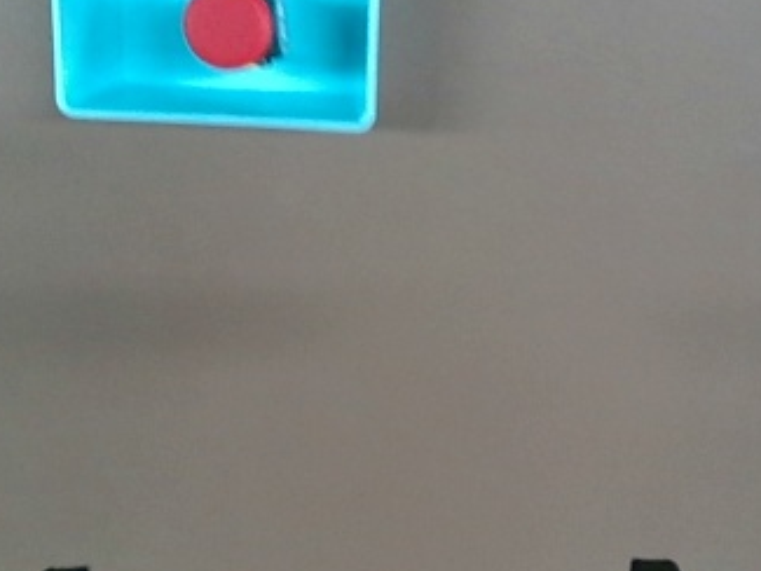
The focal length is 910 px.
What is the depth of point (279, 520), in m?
0.541
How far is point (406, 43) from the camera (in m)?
0.476
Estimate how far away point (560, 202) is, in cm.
49.7
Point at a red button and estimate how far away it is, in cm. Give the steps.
Position in the image: (225, 22)
Endpoints: (183, 24), (272, 24)
Apparent size = 272 − 183 = 89 px
Physical size ≈ 3.9 cm
Distance = focal length × physical size / apparent size = 910 × 3.9 / 89 = 39.9 cm
